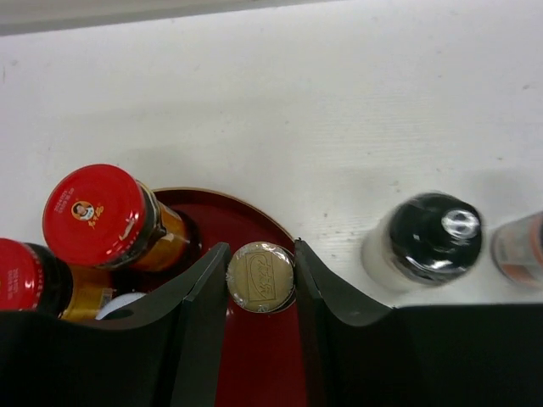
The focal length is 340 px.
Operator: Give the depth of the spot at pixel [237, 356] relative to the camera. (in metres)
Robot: 0.302 m
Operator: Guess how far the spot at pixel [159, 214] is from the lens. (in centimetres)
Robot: 23.9 cm
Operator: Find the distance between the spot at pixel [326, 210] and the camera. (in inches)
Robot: 13.1 in
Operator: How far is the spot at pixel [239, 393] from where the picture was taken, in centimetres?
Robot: 29.4 cm
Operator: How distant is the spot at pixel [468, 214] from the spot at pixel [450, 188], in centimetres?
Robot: 16.6 cm
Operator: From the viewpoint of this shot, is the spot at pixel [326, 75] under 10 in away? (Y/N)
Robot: N
